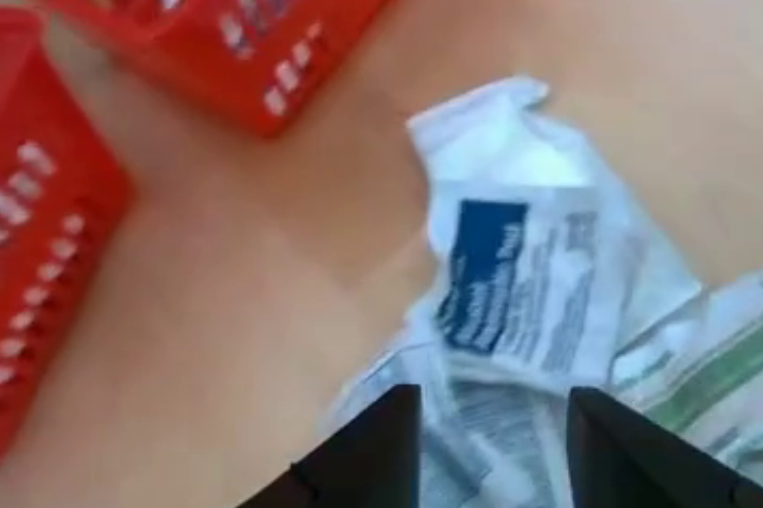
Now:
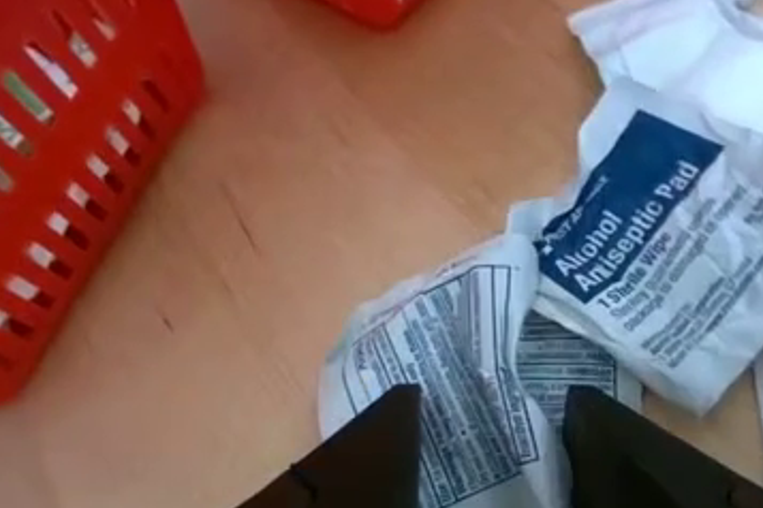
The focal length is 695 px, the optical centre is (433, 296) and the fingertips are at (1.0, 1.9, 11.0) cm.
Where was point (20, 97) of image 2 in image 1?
out of view
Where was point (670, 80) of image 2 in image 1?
[479, 172]
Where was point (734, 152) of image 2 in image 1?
[537, 205]
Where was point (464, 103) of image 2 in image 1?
[336, 193]
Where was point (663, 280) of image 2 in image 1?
[534, 317]
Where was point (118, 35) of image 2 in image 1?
[57, 168]
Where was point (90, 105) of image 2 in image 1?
[39, 226]
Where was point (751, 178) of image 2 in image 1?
[555, 219]
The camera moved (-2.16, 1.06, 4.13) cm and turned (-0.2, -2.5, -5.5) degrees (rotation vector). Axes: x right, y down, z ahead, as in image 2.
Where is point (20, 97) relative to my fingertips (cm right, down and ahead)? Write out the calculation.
In image 1: out of view, so can't triangulate
Depth by eye ≈ 12.0 cm
Right of the camera = (x - centre x) · depth / focal length = (20 - 433) · 12.0 / 695 = -7.1 cm
Down from the camera = (y - centre y) · depth / focal length = (97 - 296) · 12.0 / 695 = -3.4 cm
From the fingertips = (right, down, depth) - fingertips = (-7.1, -3.4, 12.0) - (1.0, 1.9, 11.0) = (-8.1, -5.3, 1.0) cm
Would closing now pinch that exact spot? no
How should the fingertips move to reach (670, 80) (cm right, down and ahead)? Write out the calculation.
In image 1: (479, 172)
Lens distortion: small
With the camera's turn undone = (479, 172) rotated by (0.2, 2.5, 5.5) degrees = (521, 175)
Disparity in x = 521 - 670 = -149 px
Pixels from centre = 521 - 433 = 88 px
Depth = (focal length · move right - pixels from centre · move ahead) / disparity = (695 · (-2.16) - 88 · 4.13) / (-149) = (-1501.2 - 363.44) / (-149) = -1864.64 / (-149) = 12.5 cm
Right of the camera = (x - centre x) · depth / focal length = (670 - 433) · 12.5 / 695 = 4.3 cm
Down from the camera = (y - centre y) · depth / focal length = (80 - 296) · 12.5 / 695 = -3.9 cm
From the fingertips = (right, down, depth) - fingertips = (4.3, -3.9, 12.5) - (1.0, 1.9, 11.0) = (3.3, -5.8, 1.5) cm
Would closing now pinch that exact spot? no
